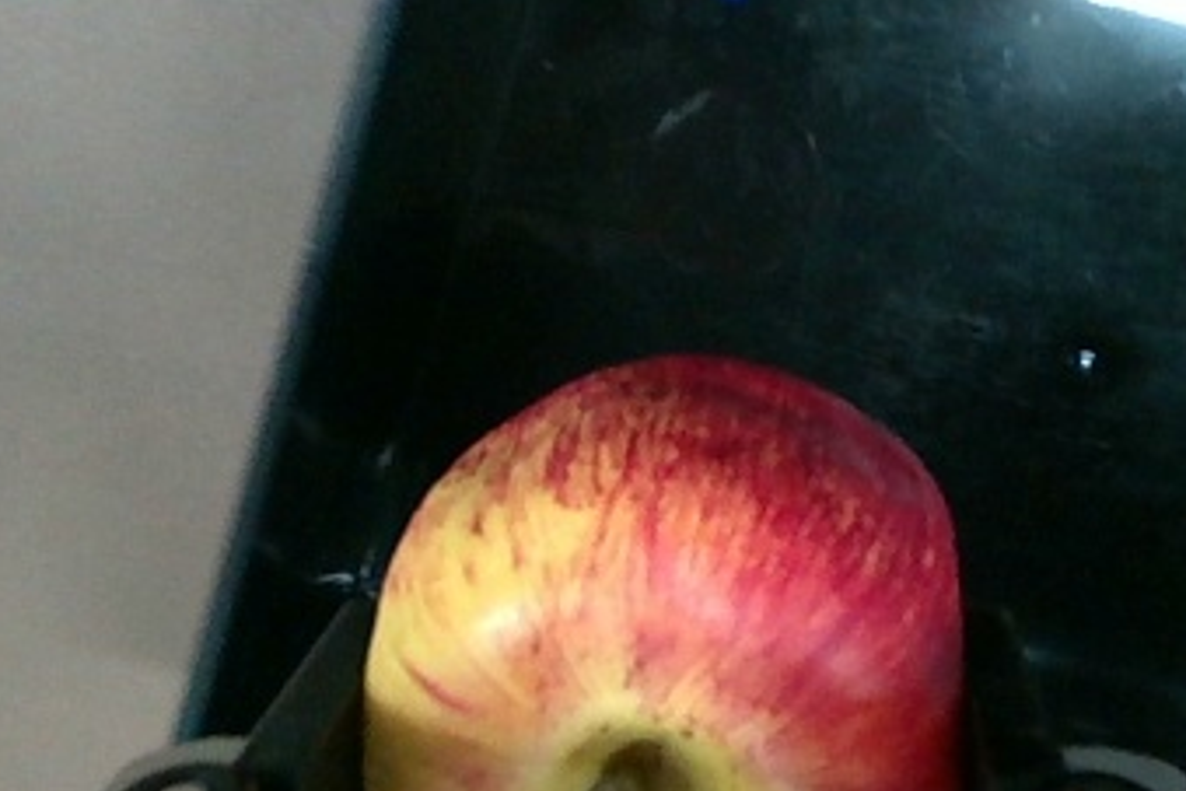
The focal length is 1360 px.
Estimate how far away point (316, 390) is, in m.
0.236
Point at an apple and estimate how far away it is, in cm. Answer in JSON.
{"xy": [666, 656], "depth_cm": 12.6}
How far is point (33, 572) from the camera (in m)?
0.333
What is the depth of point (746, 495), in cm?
13.4
